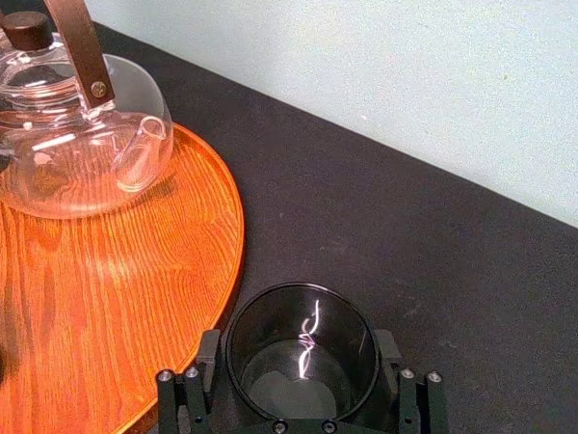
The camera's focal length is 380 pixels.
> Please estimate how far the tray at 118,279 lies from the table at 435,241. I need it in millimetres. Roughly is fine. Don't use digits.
two hundred twenty-one millimetres
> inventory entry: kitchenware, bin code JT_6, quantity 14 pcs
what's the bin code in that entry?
JT_6
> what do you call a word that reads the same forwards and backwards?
a palindrome
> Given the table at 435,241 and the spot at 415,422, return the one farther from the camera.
the table at 435,241
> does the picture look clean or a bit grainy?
a bit grainy
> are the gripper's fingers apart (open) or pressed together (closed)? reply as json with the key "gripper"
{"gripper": "open"}
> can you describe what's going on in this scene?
a clear glass teapot with a brown handle and lid knob sits on a round orange wood-grain tray, on a dark surface next to a pale wall. at the bottom, a dark see-through cup sits between the black fingers of a gripper.
